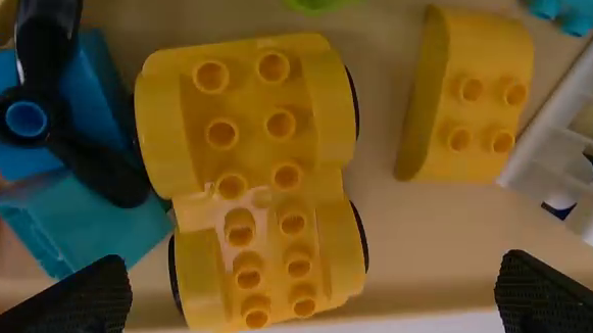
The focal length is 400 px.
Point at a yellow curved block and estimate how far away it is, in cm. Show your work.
Location: (483, 96)
Edge pixels: (452, 181), (486, 14)
Span in the image = √((486 − 452)² + (181 − 14)²) = 170 px
Actual span ≈ 5.9 cm
Distance = focal length × actual span / span in the image = 400 × 5.9 / 170 = 13.9 cm
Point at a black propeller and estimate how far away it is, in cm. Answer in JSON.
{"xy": [48, 77], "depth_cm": 9.6}
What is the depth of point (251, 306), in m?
0.13
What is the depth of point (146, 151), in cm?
10.2
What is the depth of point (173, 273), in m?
0.12
